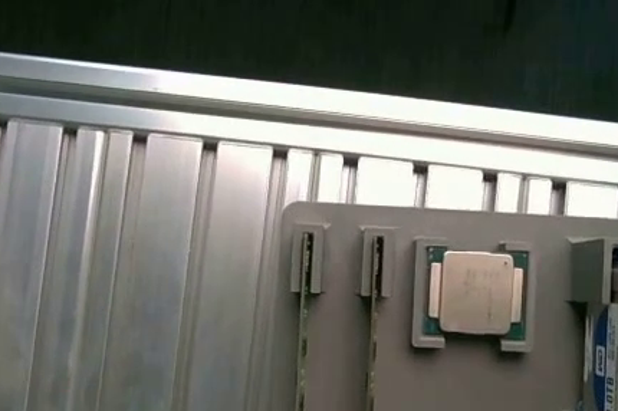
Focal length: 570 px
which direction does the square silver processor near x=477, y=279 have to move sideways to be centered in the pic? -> Left
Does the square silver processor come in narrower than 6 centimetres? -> Yes
